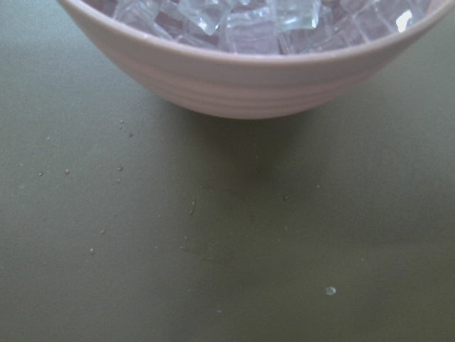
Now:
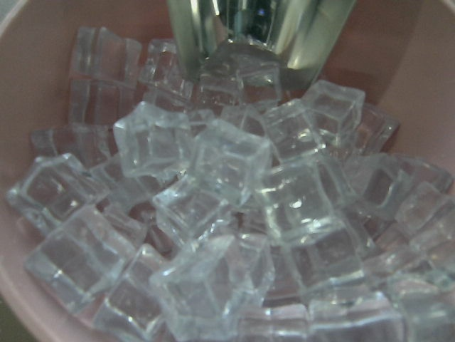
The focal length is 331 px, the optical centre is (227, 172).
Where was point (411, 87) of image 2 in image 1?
out of view
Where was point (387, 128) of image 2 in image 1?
out of view
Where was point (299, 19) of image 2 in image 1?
out of view
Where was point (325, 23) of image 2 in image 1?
out of view
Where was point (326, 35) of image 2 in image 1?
out of view
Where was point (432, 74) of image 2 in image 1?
out of view
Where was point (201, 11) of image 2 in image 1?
out of view
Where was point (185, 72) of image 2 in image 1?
out of view
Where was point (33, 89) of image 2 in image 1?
out of view
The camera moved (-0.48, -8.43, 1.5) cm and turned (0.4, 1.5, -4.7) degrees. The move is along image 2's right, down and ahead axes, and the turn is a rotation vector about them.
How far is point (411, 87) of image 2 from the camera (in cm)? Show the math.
Same point in image 1: out of view, so can't triangulate
Depth ≈ 17.1 cm
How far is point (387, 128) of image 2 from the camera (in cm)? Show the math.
Same point in image 1: out of view, so can't triangulate
Depth ≈ 17.5 cm
